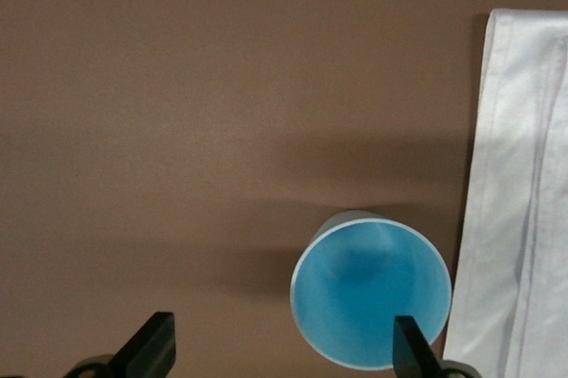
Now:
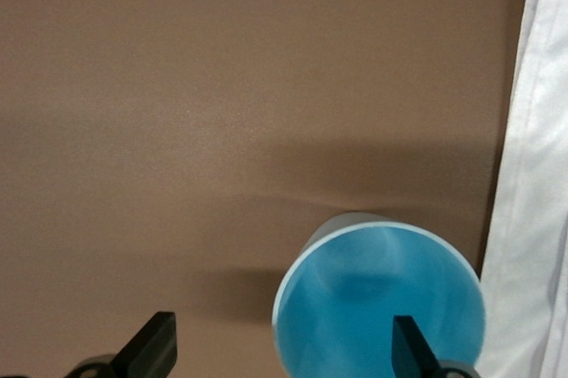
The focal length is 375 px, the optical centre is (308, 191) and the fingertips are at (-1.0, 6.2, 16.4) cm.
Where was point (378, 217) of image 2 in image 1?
[372, 215]
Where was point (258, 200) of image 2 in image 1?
[267, 197]
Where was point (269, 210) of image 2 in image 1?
[277, 205]
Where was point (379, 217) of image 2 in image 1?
[373, 215]
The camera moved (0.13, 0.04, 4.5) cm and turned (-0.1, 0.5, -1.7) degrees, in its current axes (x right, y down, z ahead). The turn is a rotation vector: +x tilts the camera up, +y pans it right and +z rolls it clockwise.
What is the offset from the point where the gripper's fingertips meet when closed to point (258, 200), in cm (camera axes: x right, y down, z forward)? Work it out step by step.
Same point in image 1: (267, 197)
Lens distortion: small, but the point shifts too little to triangulate reliably
Estimated depth ≈ 21.1 cm
Right of the camera = (x − centre x) × depth ÷ focal length = (258 − 308) × 21.1 ÷ 375 = -2.8 cm
Down from the camera = (y − centre y) × depth ÷ focal length = (200 − 191) × 21.1 ÷ 375 = 0.5 cm
From the fingertips = (right, down, depth) − fingertips = (-2.8, 0.5, 21.1) − (-1.0, 6.2, 16.4) = (-1.8, -5.7, 4.7) cm
If I closed now, would that point be between the fingertips? no
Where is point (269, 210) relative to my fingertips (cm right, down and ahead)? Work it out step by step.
Same point in image 1: (277, 205)
Lens distortion: small
Corrected for the turn = (277, 205) rotated by (0.1, -0.5, 1.7) degrees = (273, 203)
Parallax in y = 203 − 210 = -7 px, too small to triangulate
Estimated depth ≈ 21.1 cm
Right of the camera = (x − centre x) × depth ÷ focal length = (269 − 308) × 21.1 ÷ 375 = -2.2 cm
Down from the camera = (y − centre y) × depth ÷ focal length = (210 − 191) × 21.1 ÷ 375 = 1.1 cm
From the fingertips = (right, down, depth) − fingertips = (-2.2, 1.1, 21.1) − (-1.0, 6.2, 16.4) = (-1.2, -5.1, 4.7) cm
If I closed now, would that point be between the fingertips? no
